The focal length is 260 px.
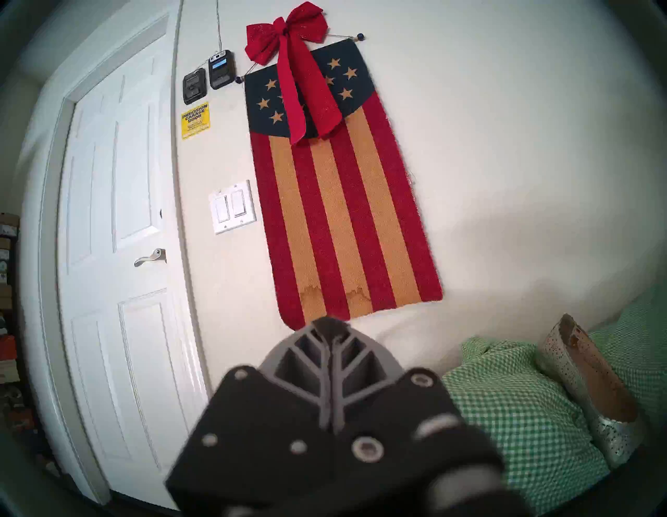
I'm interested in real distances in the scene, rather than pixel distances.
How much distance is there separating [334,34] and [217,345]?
90.6 centimetres

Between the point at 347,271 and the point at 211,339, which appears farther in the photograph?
the point at 211,339

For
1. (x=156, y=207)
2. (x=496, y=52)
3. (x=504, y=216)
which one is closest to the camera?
(x=504, y=216)

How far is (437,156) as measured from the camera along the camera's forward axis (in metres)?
0.55

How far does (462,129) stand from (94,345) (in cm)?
136.4

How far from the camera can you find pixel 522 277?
481 millimetres

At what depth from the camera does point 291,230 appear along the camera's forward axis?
0.58 meters

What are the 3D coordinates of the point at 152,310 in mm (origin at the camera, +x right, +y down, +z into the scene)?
(-559, 167, 730)

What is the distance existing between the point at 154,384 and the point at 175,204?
557 mm

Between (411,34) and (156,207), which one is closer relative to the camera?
(411,34)

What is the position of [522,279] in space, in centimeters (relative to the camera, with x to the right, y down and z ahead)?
(39.1, 4.6, 48.0)

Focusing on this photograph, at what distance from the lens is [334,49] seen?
63.2 cm

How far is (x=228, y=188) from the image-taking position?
0.63 metres

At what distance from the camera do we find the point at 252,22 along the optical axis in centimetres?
70.7

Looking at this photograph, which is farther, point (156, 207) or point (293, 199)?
point (156, 207)

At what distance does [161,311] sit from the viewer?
0.72 metres

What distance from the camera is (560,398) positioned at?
0.21 meters

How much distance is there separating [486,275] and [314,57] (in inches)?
27.90

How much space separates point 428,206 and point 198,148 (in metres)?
0.63

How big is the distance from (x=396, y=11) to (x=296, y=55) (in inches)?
13.26

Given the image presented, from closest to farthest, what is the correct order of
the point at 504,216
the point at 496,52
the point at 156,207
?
1. the point at 504,216
2. the point at 496,52
3. the point at 156,207

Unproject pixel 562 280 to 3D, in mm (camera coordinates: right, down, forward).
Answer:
(485, 49, 462)

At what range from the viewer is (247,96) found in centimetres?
65.7
